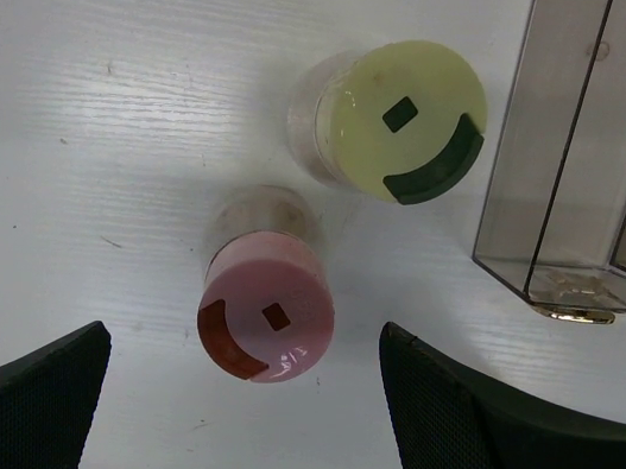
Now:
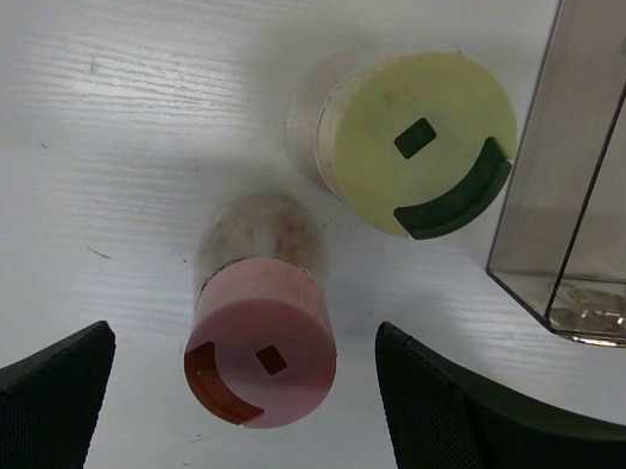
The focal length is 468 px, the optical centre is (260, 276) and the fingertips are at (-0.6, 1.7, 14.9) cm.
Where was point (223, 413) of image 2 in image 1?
[233, 369]
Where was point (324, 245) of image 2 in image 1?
[322, 231]
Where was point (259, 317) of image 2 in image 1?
[265, 276]
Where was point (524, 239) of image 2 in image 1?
[505, 228]
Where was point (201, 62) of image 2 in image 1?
[208, 65]
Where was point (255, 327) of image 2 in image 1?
[262, 285]
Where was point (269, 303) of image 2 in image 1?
[273, 262]
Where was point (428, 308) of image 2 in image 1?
[422, 295]
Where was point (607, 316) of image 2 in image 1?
[583, 293]
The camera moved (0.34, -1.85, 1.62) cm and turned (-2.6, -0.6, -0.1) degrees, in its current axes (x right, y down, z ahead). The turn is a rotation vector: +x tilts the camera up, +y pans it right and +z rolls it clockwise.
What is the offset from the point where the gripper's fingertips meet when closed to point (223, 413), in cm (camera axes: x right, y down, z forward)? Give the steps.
Match in image 1: (233, 369)
Lens distortion: small
Corrected for the turn = (233, 369) rotated by (2.6, 0.6, 0.1) degrees = (238, 347)
Disparity in y = 347 - 413 = -66 px
Pixels from centre = 347 - 276 = 71 px
Depth = (focal length · move down - pixels from centre · move ahead) / disparity = (468 · (-1.85) - 71 · 1.62) / (-66) = (-865.8 - 115.02) / (-66) = -980.82 / (-66) = 14.9 cm
Right of the camera = (x - centre x) · depth / focal length = (223 - 260) · 14.9 / 468 = -1.2 cm
Down from the camera = (y - centre y) · depth / focal length = (413 - 276) · 14.9 / 468 = 4.4 cm
From the fingertips = (right, down, depth) - fingertips = (-1.2, 4.4, 14.9) - (-0.6, 1.7, 14.9) = (-0.6, 2.7, 0.0) cm
If I closed now, would that point be between the fingertips? maybe
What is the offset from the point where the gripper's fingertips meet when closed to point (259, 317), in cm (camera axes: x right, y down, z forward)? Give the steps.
Match in image 1: (265, 276)
Lens distortion: small
Corrected for the turn = (265, 276) rotated by (2.6, 0.6, 0.1) degrees = (270, 255)
Disparity in y = 255 - 317 = -62 px
Pixels from centre = 255 - 276 = -21 px
Depth = (focal length · move down - pixels from centre · move ahead) / disparity = (468 · (-1.85) - (-21) · 1.62) / (-62) = (-865.8 - (-34.02)) / (-62) = -831.78 / (-62) = 13.4 cm
Right of the camera = (x - centre x) · depth / focal length = (259 - 260) · 13.4 / 468 = 0.0 cm
Down from the camera = (y - centre y) · depth / focal length = (317 - 276) · 13.4 / 468 = 1.2 cm
From the fingertips = (right, down, depth) - fingertips = (0.0, 1.2, 13.4) - (-0.6, 1.7, 14.9) = (0.6, -0.5, -1.5) cm
If I closed now, would that point be between the fingertips? maybe
